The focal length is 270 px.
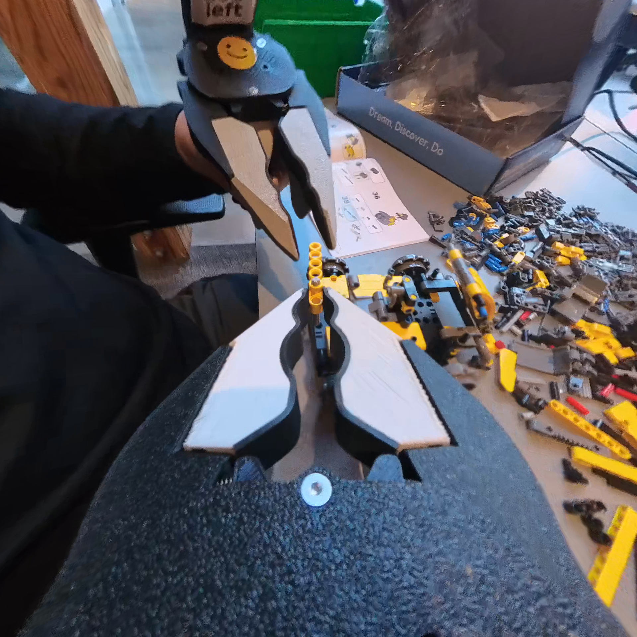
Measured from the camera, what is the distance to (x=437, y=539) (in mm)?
45

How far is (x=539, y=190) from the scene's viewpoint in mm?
388

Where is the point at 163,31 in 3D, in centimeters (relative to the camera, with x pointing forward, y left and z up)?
(301.4, 174.5, 323.4)

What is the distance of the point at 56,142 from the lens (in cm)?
25.6

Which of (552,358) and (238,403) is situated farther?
(552,358)

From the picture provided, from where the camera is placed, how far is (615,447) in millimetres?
194

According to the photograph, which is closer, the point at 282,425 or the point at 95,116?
the point at 282,425

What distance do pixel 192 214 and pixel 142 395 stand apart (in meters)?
0.262

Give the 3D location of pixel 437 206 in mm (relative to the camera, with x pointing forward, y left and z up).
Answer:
(358, -159, 150)

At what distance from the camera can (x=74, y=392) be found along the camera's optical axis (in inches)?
5.83

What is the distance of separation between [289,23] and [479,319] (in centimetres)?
53.3

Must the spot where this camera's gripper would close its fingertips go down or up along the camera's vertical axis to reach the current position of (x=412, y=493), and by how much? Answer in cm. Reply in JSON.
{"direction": "down", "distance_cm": 4.7}

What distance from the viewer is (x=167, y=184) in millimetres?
285

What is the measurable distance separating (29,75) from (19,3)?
0.134 metres

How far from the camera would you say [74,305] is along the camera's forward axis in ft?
0.556

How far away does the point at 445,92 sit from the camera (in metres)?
0.389

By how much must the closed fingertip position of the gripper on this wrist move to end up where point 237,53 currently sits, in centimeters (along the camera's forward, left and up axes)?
(2.6, 5.4, 16.3)

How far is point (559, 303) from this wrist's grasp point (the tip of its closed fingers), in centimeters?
26.3

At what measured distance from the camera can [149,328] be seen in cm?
21.8

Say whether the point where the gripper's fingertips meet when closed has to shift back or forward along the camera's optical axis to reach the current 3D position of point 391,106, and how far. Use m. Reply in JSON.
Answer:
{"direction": "forward", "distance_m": 0.251}

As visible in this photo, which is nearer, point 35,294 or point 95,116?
point 35,294

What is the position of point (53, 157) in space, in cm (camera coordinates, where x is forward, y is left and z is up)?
(26.1, 25.8, 15.7)

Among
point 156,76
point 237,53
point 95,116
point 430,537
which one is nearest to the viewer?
point 430,537

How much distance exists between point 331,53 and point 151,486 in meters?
0.651

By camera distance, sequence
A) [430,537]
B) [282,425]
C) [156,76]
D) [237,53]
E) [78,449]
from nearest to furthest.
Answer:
1. [430,537]
2. [282,425]
3. [78,449]
4. [237,53]
5. [156,76]
